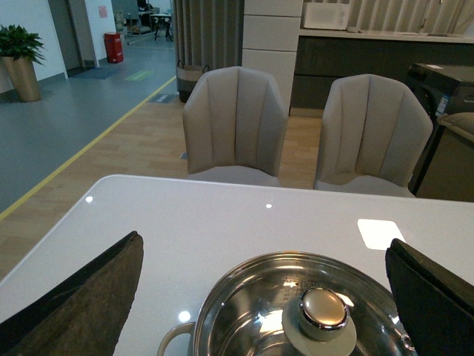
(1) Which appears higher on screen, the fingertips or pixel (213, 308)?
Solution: The fingertips.
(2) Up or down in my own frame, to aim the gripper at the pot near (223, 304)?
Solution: Down.
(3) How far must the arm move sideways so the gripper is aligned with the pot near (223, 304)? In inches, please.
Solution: Left: 0.9 inches.
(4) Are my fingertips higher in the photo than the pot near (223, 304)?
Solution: Yes.
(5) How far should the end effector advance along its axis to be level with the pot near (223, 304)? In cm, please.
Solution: 14.5 centimetres.
